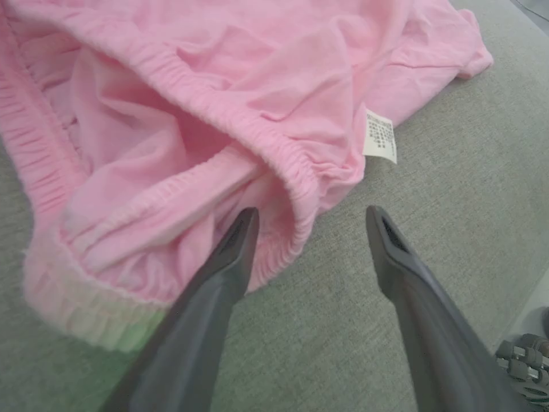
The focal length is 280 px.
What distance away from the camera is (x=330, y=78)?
0.388 feet

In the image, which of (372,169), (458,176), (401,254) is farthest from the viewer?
(458,176)

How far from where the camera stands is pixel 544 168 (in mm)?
212

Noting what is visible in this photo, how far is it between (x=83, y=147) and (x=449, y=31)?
0.249 meters

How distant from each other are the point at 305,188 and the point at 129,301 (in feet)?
0.221

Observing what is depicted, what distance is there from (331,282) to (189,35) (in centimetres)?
12.6

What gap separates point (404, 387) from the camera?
0.121 meters

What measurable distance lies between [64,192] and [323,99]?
0.106m

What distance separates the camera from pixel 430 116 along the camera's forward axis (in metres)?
0.187

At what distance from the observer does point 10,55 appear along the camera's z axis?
0.114m

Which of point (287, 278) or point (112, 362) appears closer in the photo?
point (112, 362)

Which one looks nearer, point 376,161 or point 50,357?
point 50,357

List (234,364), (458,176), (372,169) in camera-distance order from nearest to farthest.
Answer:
(234,364) < (372,169) < (458,176)

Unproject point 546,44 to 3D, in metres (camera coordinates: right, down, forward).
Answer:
(0.375, -0.223, 0.329)

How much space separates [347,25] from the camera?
138 millimetres

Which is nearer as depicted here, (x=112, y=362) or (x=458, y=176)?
(x=112, y=362)

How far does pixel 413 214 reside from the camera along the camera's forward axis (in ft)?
0.500

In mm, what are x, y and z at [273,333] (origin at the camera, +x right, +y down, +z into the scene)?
(0, 50, 112)

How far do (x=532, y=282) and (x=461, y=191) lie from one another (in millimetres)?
77

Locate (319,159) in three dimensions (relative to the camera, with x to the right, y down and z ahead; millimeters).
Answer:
(18, -19, 112)

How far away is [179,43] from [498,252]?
8.37 inches

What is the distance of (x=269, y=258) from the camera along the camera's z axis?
4.32 inches

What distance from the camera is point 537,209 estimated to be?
19.2cm
